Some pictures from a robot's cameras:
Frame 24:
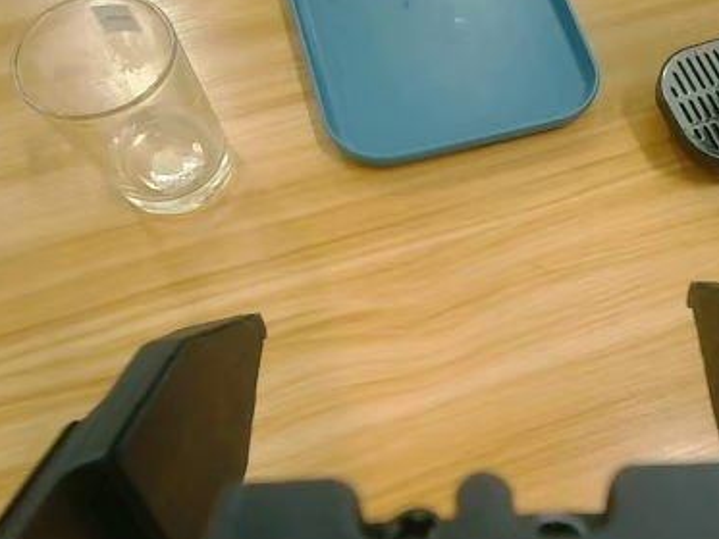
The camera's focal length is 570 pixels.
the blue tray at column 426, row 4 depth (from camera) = 40 centimeters
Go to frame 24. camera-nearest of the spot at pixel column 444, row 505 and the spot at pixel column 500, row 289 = The spot at pixel column 444, row 505
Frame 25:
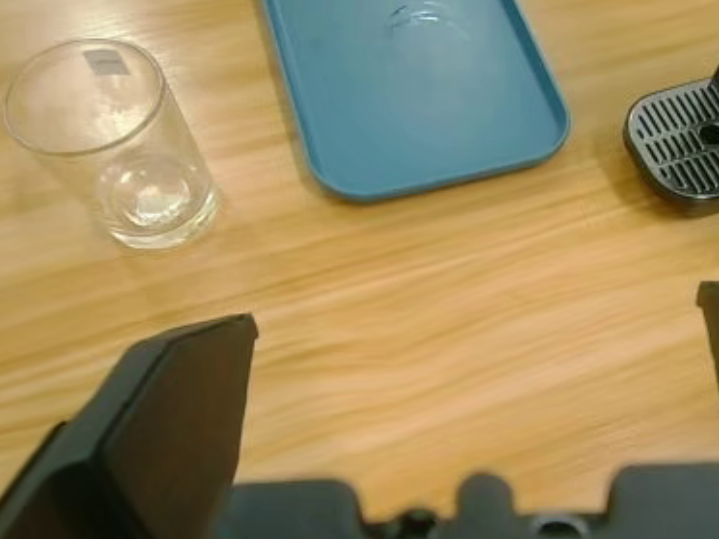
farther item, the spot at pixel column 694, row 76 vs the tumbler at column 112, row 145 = The spot at pixel column 694, row 76
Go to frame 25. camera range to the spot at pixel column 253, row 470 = 29 centimeters
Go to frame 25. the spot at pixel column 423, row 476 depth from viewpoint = 28 centimeters
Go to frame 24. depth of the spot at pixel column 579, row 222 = 32 centimeters
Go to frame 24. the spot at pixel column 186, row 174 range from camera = 34 centimeters
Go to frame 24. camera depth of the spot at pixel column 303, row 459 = 28 centimeters
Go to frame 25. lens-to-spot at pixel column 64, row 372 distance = 33 centimeters
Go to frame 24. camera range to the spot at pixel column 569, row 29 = 37 centimeters
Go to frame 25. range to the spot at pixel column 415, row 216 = 36 centimeters
